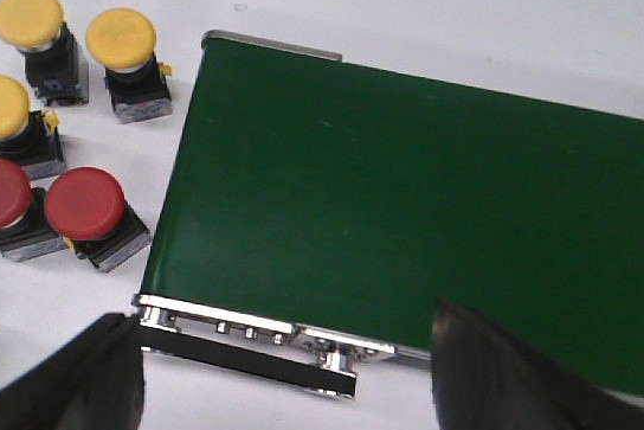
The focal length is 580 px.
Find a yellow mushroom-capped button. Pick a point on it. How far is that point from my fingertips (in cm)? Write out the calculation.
Where the fingertips would meet: at (284, 381), depth ~ 11.6 cm
Yellow mushroom-capped button: at (121, 37), depth ~ 32.2 cm
Forward = object depth - fingertip depth = 32.2 - 11.6 = 20.6 cm
Right of the fingertips ~ -9.0 cm
Down from the fingertips ~ -13.1 cm
Distance = sqrt(forward**2 + right**2 + down**2) = sqrt(20.6**2 + (-9.0)**2 + (-13.1)**2) = 26.0 cm
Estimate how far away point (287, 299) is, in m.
0.288
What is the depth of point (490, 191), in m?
0.313
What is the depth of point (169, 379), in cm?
34.2
